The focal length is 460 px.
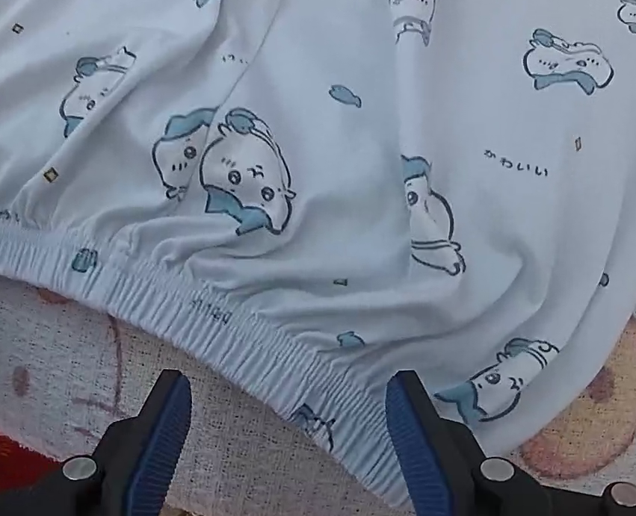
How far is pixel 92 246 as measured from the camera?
0.126m

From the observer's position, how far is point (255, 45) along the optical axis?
142 millimetres

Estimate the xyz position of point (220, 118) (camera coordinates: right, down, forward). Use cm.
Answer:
(-3.0, -4.3, 13.5)

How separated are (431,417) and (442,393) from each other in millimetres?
28

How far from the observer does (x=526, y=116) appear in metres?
0.131

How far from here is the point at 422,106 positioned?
0.130 meters

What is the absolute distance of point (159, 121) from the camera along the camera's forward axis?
0.135 metres

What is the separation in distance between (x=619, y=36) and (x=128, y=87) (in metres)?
0.184

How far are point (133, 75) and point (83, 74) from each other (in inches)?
1.10

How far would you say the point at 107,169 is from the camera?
13.3 centimetres

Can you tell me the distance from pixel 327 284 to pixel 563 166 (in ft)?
0.267

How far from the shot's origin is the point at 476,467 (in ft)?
0.243

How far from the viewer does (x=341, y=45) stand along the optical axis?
0.463 feet

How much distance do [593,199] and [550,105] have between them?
3.4 cm

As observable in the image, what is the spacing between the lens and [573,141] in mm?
127

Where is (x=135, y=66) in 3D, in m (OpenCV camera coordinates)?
(-0.060, -0.065, 0.136)

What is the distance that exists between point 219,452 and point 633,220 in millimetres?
148

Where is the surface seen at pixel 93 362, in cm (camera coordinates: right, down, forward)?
(-7.1, 3.3, 13.1)
